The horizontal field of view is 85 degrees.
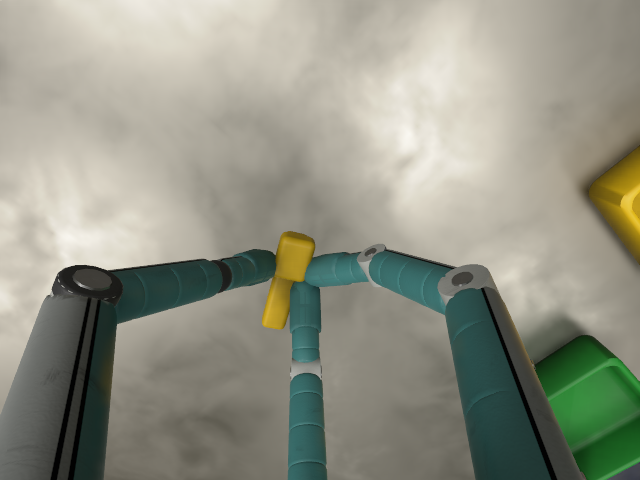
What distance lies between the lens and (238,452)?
14.10 inches

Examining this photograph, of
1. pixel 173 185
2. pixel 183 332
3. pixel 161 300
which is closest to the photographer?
pixel 161 300

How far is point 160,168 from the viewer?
248 millimetres

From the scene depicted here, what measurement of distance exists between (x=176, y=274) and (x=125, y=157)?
0.582 feet

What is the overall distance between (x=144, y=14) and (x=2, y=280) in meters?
0.235

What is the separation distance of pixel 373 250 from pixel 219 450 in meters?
0.326

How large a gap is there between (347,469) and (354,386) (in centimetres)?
11.5

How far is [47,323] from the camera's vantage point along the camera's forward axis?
0.230 feet

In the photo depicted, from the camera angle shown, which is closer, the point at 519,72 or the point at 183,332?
the point at 519,72

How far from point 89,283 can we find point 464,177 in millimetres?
239

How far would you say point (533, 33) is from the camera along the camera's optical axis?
218 millimetres

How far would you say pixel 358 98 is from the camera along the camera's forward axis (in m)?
0.231

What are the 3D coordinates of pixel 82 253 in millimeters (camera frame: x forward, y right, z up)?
(272, -185, -11)

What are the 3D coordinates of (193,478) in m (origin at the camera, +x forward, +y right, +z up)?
(0.373, -0.135, -0.255)

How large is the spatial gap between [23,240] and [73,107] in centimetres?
11.4

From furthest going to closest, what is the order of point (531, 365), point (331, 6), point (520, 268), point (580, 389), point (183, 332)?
point (580, 389)
point (183, 332)
point (520, 268)
point (331, 6)
point (531, 365)

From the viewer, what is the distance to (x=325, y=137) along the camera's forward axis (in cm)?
24.1

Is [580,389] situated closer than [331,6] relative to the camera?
No

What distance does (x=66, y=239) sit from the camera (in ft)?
0.877

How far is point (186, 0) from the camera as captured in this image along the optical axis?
210 mm

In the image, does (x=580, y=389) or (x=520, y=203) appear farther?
(x=580, y=389)

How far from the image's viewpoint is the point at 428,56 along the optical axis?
0.729ft

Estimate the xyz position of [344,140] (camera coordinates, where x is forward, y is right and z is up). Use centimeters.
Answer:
(24.1, 1.7, 6.9)
